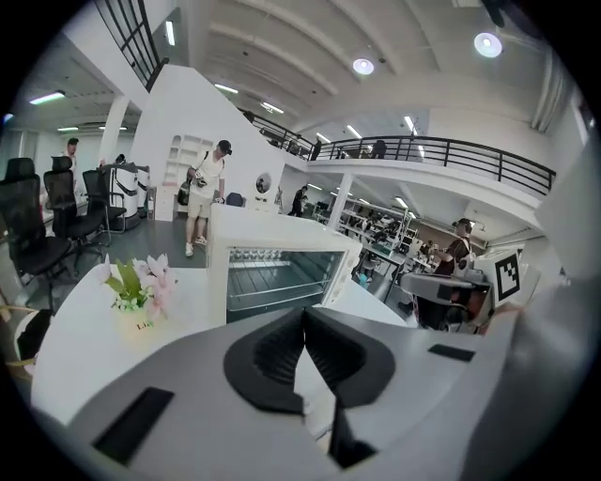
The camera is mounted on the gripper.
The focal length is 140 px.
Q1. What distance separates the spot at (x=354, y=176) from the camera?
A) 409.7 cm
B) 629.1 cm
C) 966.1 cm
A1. A

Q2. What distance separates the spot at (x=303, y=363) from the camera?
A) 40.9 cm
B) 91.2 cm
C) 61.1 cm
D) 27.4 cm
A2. D

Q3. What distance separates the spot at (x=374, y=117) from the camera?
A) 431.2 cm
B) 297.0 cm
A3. A

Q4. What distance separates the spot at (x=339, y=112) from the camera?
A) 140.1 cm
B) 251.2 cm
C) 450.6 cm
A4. C

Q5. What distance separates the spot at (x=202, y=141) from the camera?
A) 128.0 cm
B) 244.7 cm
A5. B

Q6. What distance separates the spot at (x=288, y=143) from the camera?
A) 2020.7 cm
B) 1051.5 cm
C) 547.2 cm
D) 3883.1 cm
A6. C

